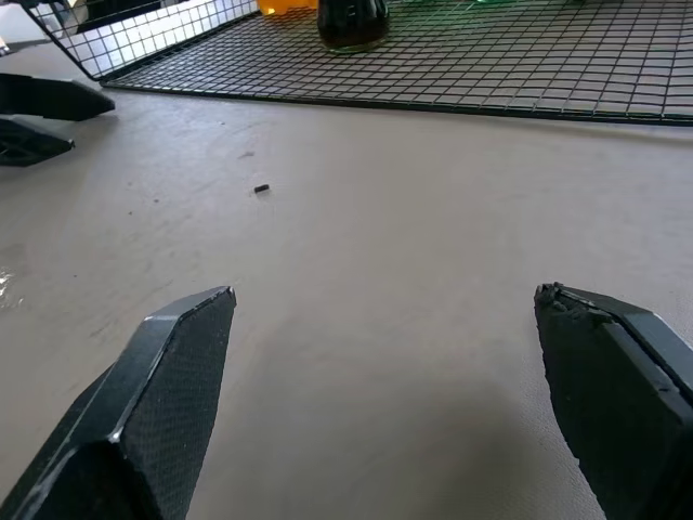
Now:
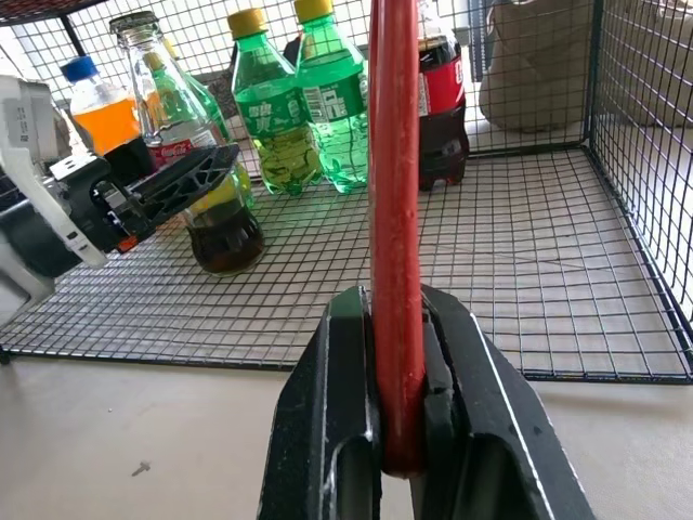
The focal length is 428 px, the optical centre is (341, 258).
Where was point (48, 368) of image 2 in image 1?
[172, 99]
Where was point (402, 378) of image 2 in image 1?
moved
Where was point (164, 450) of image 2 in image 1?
[267, 147]
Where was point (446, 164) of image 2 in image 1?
out of view
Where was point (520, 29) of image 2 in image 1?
out of view
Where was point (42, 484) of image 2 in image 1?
[162, 159]
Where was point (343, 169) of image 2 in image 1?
out of view
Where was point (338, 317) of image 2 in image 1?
on the gripper
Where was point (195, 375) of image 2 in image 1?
[303, 108]
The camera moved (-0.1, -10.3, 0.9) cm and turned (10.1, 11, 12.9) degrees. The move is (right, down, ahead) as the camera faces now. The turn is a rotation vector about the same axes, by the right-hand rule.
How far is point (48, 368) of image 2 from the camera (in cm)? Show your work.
Match in image 1: (172, 99)
Lens distortion: small
With the camera's turn undone = (172, 99) rotated by (-10.1, -11, -12.9) degrees = (52, 221)
Disparity in y = 221 - 368 = -147 px
Pixels from centre = 221 - 258 = -37 px
Depth = (focal length * move down - pixels from centre * move ahead) / disparity = (428 * (-10.3) - (-37) * 0.9) / (-147) = (-4408.4 - (-33.3)) / (-147) = -4375.1 / (-147) = 29.8 cm
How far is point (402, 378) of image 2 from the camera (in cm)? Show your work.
Match in image 1: it moved, so can't triangulate
Estimated depth ~ 6.1 cm
